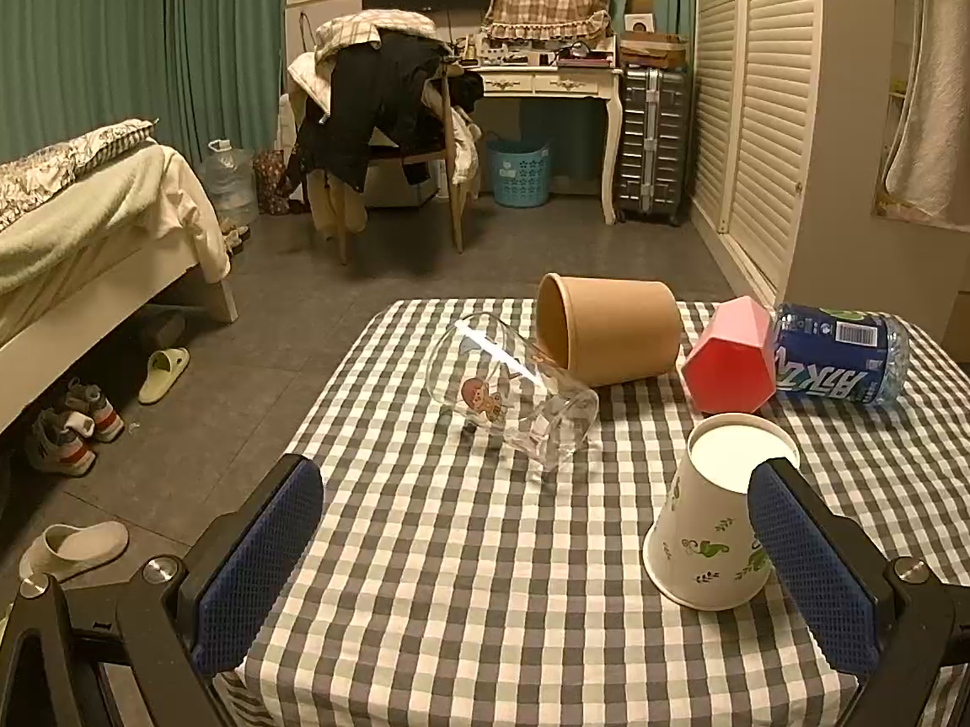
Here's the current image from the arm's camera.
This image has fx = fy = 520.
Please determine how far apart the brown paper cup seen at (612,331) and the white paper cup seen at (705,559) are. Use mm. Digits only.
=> 171
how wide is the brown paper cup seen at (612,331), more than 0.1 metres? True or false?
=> false
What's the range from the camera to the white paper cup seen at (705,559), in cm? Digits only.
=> 20
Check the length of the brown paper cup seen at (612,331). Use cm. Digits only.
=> 11
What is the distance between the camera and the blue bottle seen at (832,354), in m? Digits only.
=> 0.33
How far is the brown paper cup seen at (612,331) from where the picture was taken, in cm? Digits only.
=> 34
